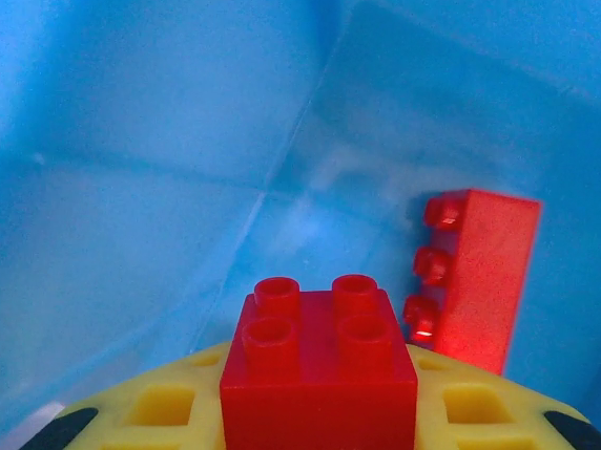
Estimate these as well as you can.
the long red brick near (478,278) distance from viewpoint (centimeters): 10.6
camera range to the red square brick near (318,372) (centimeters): 5.7
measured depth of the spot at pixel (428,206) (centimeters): 12.6
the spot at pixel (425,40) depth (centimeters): 13.0
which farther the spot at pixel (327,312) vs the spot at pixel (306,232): spot at pixel (306,232)
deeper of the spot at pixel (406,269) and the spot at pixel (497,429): spot at pixel (406,269)
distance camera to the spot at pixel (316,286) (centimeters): 14.2
